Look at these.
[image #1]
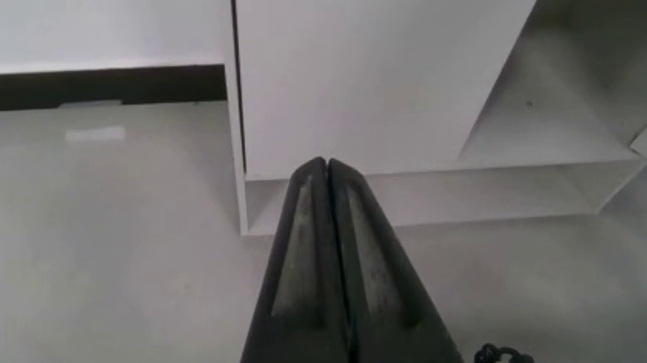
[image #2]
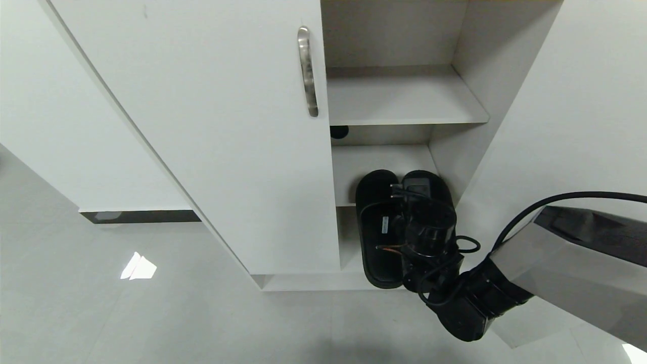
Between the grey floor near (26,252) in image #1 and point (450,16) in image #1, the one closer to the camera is point (450,16) in image #1.
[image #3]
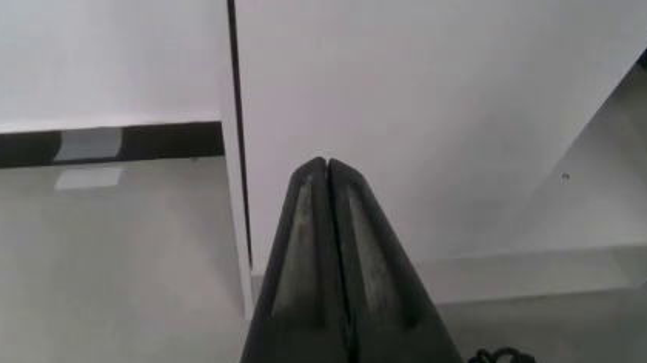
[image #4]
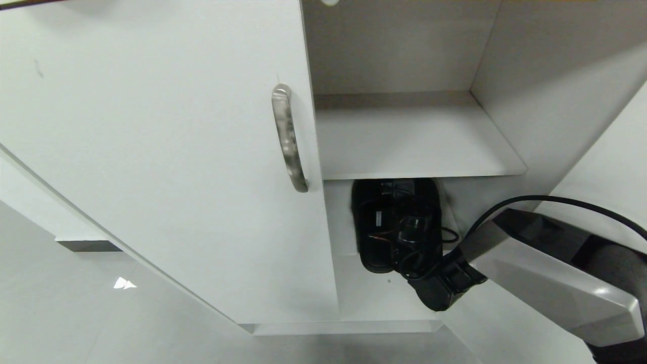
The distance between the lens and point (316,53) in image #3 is 9.9 inches.
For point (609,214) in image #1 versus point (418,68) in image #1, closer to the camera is point (418,68) in image #1.
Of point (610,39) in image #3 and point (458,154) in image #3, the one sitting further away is point (458,154) in image #3.
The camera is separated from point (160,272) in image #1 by 20.8 inches.
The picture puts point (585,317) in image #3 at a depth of 21.9 inches.
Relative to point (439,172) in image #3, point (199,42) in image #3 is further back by 6.6 inches.
